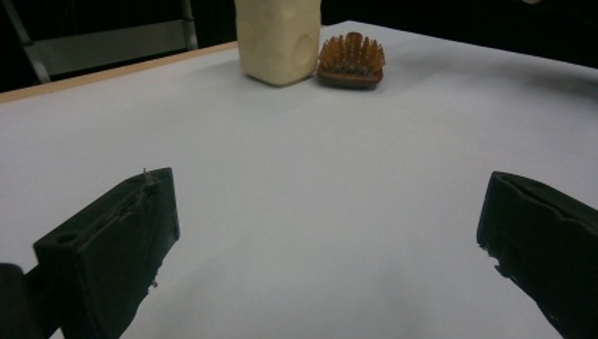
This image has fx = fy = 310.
width of the wooden hairbrush = 83 mm.
camera range to the wooden hairbrush = 390 mm.
